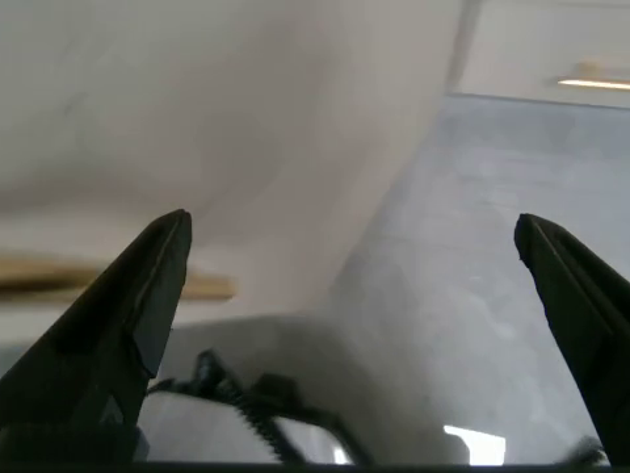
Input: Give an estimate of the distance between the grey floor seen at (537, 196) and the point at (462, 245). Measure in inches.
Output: 5.8 inches
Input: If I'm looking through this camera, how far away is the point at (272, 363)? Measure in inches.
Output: 30.6 inches
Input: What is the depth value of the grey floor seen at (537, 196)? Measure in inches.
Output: 28.0 inches
